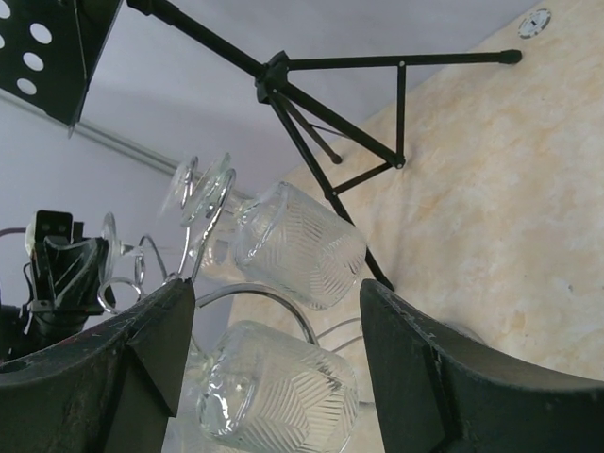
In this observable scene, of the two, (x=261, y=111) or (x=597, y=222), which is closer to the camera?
(x=597, y=222)

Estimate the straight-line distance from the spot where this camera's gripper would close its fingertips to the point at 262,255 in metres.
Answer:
0.104

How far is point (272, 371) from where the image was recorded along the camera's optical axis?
0.217 meters

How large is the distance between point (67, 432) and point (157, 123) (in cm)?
92.7

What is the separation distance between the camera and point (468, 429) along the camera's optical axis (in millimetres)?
64

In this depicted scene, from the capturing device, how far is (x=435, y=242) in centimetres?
54.3

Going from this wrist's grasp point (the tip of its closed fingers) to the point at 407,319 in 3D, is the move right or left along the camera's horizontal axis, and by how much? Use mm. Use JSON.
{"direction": "right", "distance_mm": 36}

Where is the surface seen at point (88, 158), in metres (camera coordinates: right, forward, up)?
(-0.492, 0.915, 0.158)

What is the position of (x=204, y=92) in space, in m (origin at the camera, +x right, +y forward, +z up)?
(-0.194, 0.799, 0.266)

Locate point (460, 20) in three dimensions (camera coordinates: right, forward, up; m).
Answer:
(0.229, 0.600, 0.300)

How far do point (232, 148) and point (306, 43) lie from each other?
34.1 centimetres

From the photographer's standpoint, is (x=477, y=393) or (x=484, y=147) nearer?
(x=477, y=393)

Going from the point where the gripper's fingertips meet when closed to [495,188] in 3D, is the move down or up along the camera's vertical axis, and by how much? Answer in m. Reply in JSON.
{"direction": "up", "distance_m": 0.067}

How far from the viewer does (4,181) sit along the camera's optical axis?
80.0 cm

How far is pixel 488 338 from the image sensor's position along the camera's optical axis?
433 mm

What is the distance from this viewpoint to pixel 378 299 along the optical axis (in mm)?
121

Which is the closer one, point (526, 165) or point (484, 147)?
point (526, 165)

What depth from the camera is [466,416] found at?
64mm

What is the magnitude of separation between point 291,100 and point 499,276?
32.4cm

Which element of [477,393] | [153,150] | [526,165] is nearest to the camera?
[477,393]

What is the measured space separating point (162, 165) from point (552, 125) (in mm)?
828

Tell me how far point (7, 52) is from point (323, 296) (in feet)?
1.545

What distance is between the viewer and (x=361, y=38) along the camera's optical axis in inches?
25.59

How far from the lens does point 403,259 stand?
576 mm

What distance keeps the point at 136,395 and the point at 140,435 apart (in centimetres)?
1.0

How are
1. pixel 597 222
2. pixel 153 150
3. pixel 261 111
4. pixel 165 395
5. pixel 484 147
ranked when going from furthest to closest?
pixel 153 150 → pixel 261 111 → pixel 484 147 → pixel 597 222 → pixel 165 395

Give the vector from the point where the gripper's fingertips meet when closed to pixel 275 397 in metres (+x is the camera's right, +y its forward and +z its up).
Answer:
(-0.004, 0.065, -0.069)
